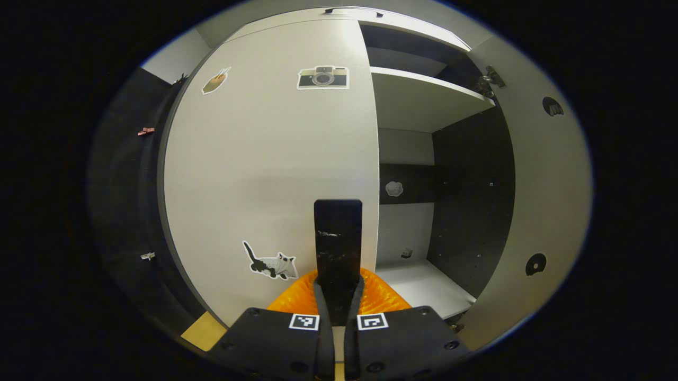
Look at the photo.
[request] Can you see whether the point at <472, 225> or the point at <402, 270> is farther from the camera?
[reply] the point at <402, 270>
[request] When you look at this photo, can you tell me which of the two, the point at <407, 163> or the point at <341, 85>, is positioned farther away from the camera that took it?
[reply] the point at <407, 163>
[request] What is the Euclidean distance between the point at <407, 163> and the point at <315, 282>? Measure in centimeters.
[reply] ~40cm
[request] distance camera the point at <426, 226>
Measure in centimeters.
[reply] ~43cm
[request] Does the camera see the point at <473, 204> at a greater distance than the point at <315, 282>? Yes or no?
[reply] yes
